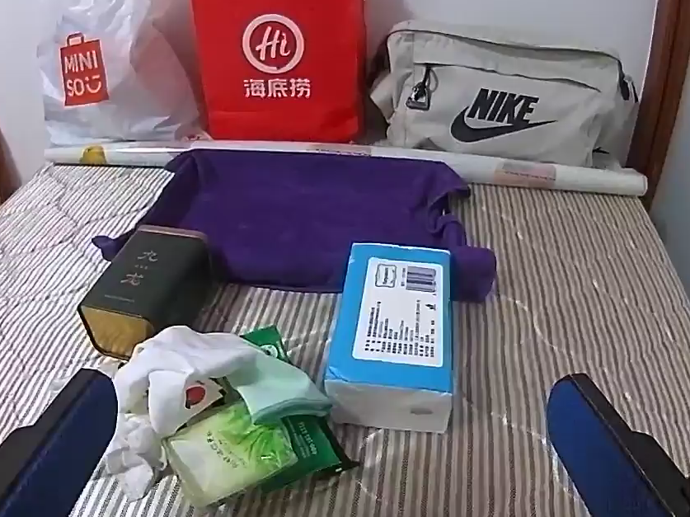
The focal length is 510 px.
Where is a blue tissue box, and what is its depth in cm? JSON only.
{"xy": [388, 373], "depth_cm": 33.7}
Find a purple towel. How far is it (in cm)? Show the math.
Pixel: (279, 220)
Opposite edges: (146, 212), (463, 230)
Size in pixels = √((463 − 146)² + (230 − 212)²) = 318 px
Physical size ≈ 34.7 cm
Distance from the camera = focal length × physical size ÷ size in pixels = 510 × 34.7 ÷ 318 = 55.7 cm
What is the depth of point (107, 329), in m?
0.40
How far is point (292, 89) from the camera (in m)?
0.69
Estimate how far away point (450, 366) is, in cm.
34.2
